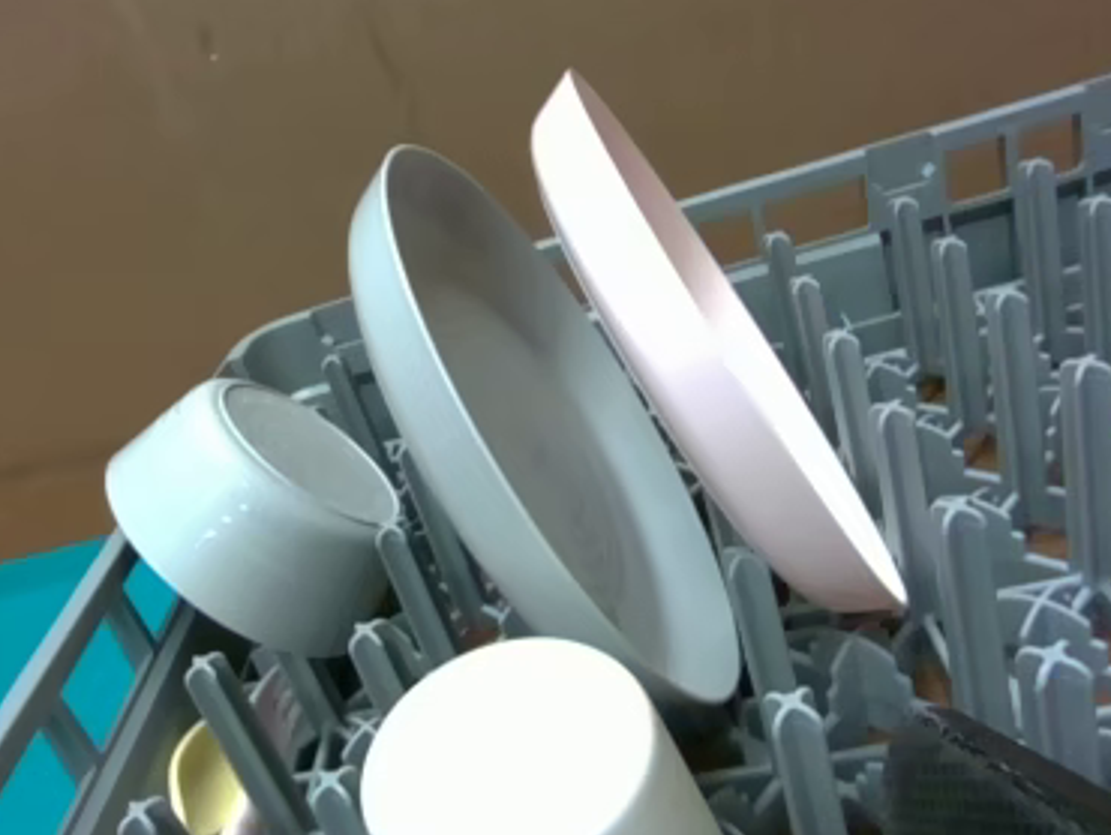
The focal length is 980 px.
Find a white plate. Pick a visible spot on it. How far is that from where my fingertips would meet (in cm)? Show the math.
Where the fingertips would meet: at (424, 755), depth ≈ 9.5 cm
White plate: at (686, 331), depth ≈ 21.9 cm
Ahead = object depth - fingertip depth = 21.9 - 9.5 = 12.4 cm
Right of the fingertips ≈ 5.9 cm
Down from the fingertips ≈ -5.0 cm
Total distance = sqrt(ahead^2 + right^2 + down^2) = sqrt(12.4^2 + 5.9^2 + (-5.0)^2) = 14.6 cm
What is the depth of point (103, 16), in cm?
58.5
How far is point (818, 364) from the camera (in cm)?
43.1
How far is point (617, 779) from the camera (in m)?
0.160
